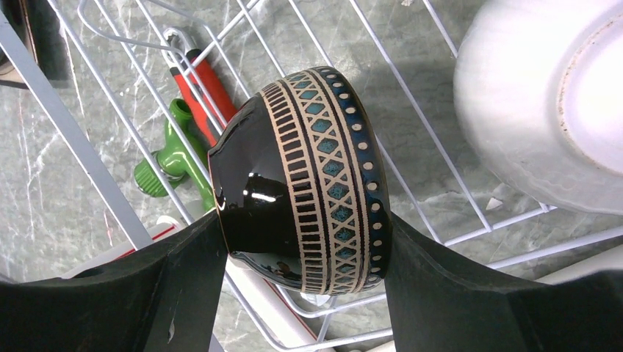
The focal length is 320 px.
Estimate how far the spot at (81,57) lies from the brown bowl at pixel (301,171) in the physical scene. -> approx. 13.1 inches
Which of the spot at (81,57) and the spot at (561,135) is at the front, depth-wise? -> the spot at (561,135)
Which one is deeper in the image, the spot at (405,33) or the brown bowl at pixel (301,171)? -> the spot at (405,33)
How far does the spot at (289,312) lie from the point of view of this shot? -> approx. 11.0 inches
